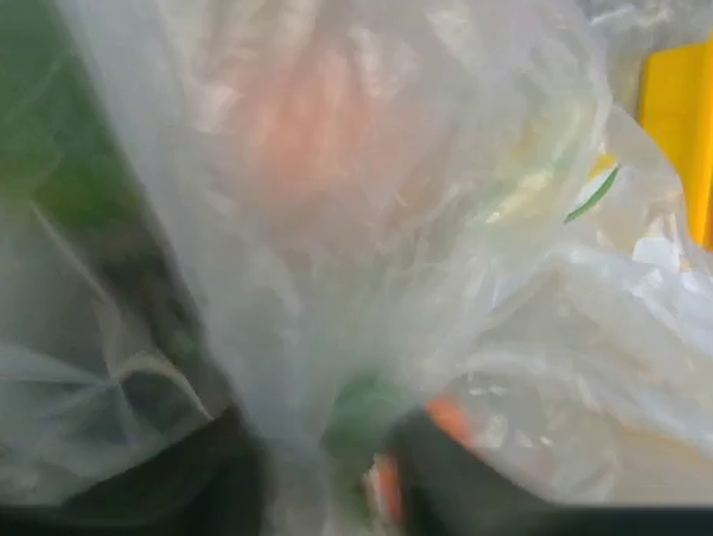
* **deeper object, pixel (x=29, y=390) vs pixel (x=598, y=30):** pixel (x=598, y=30)
* **point-to-point distance pixel (x=598, y=30)–pixel (x=110, y=406):** 16 inches
* **distance between pixel (x=154, y=506) and pixel (x=11, y=195):** 6 inches
* **d(pixel (x=92, y=333), pixel (x=179, y=459)):** 5 inches
* **nearer to lens (pixel (x=92, y=333) / pixel (x=179, y=459)):** pixel (x=179, y=459)
* **farther-by pixel (x=11, y=195) vs pixel (x=154, y=506):** 5 inches
* **pixel (x=110, y=406) camera range:** 9 inches
